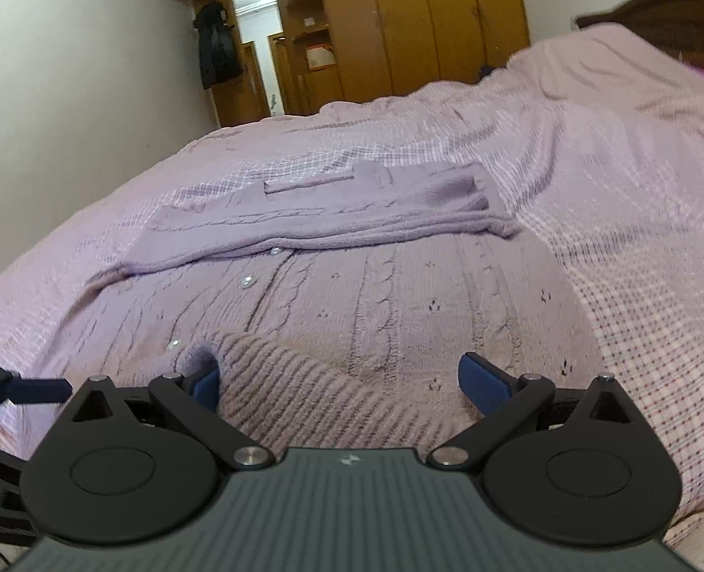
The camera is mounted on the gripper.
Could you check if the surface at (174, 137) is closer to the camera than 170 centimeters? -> No.
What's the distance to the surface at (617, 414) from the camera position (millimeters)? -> 62 millimeters.
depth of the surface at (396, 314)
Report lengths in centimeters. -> 20.1 centimeters.
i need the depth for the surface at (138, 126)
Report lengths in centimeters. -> 198.7 centimeters.
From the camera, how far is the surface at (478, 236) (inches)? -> 10.4 inches.
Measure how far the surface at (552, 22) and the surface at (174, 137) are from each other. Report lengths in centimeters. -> 325.3 centimeters.
